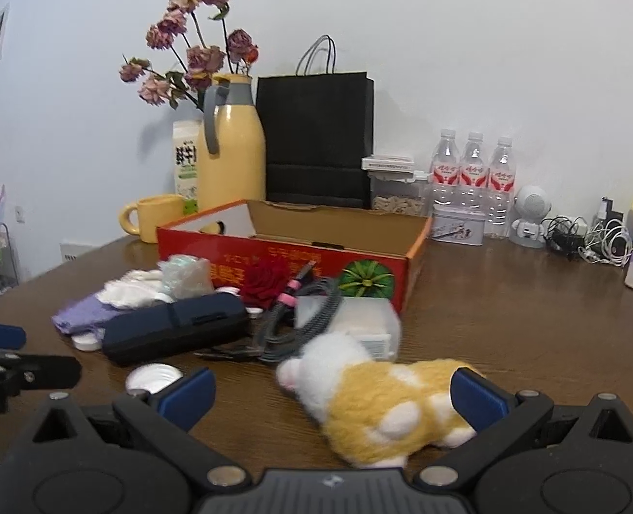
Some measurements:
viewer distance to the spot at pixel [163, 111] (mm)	929
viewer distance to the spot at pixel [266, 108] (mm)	740
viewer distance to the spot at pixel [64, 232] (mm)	1204
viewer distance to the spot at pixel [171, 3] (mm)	591
